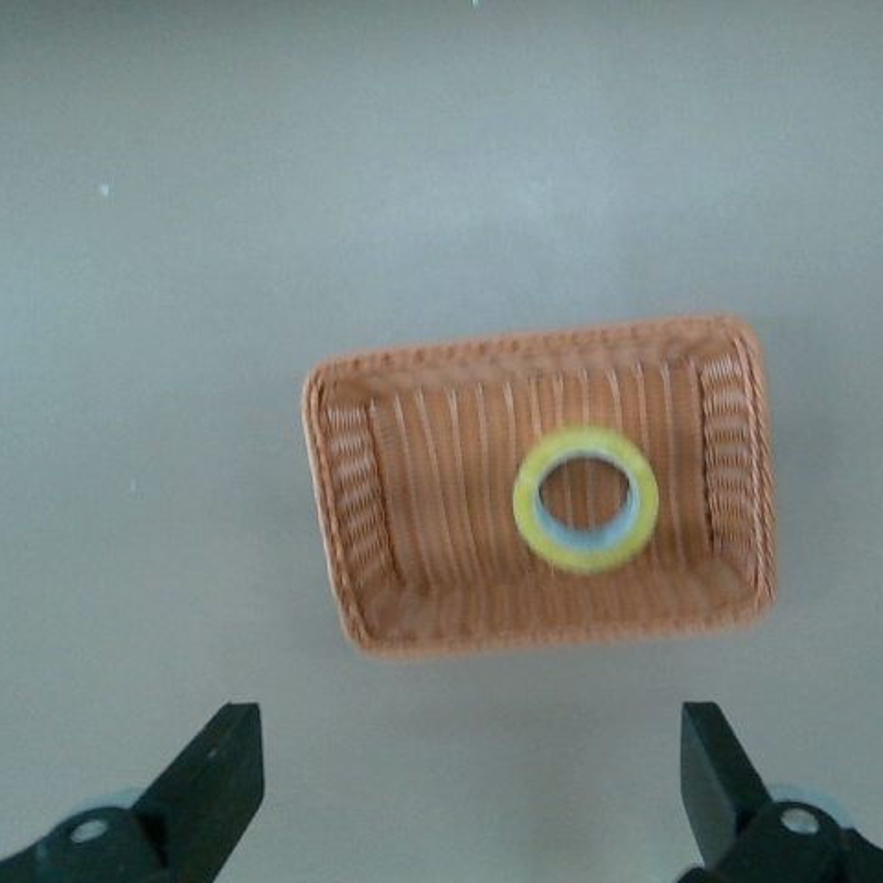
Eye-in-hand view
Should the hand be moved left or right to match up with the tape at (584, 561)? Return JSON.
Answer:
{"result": "right"}
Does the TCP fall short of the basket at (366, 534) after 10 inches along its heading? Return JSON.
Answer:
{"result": true}
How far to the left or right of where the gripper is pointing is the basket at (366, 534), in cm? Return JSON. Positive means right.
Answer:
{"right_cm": -11.4}
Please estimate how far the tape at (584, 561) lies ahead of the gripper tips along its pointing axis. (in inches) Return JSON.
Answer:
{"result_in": 15.5}
